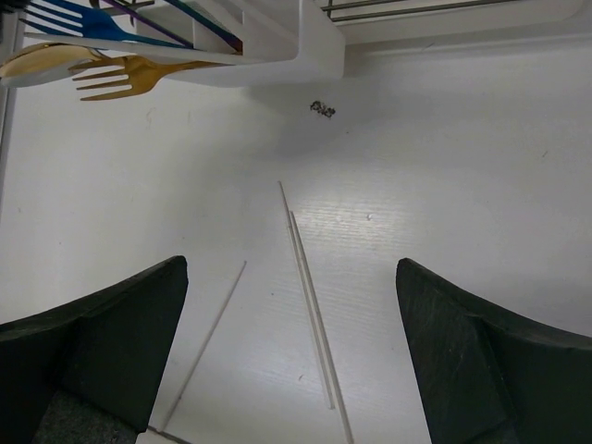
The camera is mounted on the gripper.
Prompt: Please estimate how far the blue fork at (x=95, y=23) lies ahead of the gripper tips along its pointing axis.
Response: 0.16 metres

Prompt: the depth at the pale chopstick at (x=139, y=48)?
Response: 0.24 metres

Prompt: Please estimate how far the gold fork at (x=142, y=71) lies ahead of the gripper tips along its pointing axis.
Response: 0.17 metres

